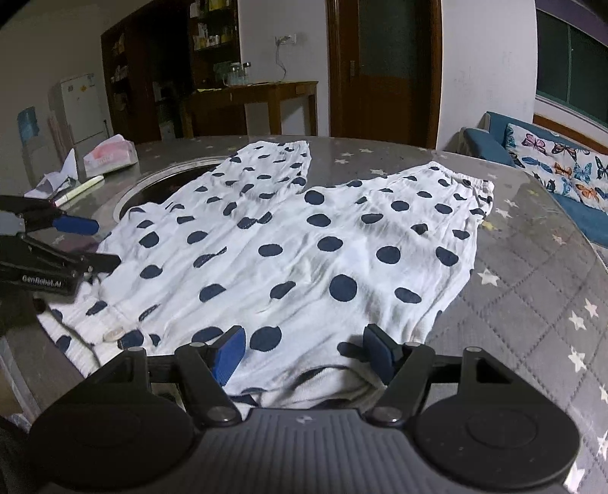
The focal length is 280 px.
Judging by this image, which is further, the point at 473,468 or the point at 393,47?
the point at 393,47

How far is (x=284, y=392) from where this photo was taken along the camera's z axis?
0.14 meters

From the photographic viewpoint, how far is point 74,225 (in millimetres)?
219

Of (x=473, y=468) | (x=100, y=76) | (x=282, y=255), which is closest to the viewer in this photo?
(x=473, y=468)

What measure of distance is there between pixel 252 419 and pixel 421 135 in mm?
2474

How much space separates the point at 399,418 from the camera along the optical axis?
2.17 inches

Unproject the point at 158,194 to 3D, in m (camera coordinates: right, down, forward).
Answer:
(-0.226, -0.107, 0.390)

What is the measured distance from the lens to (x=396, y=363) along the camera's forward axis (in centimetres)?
9.6

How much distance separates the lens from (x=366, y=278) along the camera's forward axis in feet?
0.65

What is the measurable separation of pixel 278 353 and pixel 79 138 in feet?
11.82

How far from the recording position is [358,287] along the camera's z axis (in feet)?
0.62

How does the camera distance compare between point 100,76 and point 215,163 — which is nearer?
point 215,163

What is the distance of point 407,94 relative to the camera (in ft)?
6.18

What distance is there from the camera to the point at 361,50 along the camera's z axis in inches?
70.94

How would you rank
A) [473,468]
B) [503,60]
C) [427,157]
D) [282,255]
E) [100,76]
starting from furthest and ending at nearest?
[100,76], [503,60], [427,157], [282,255], [473,468]

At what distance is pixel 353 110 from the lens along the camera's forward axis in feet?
7.00

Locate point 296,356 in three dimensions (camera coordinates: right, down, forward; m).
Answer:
(-0.004, 0.051, 0.149)

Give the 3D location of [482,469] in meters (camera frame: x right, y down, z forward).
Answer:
(0.033, 0.038, 0.034)

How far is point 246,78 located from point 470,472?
92.82 inches

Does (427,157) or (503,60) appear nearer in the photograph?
(427,157)

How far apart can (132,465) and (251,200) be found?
30.5cm

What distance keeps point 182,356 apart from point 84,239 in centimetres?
32.2

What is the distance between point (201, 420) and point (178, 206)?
0.31m
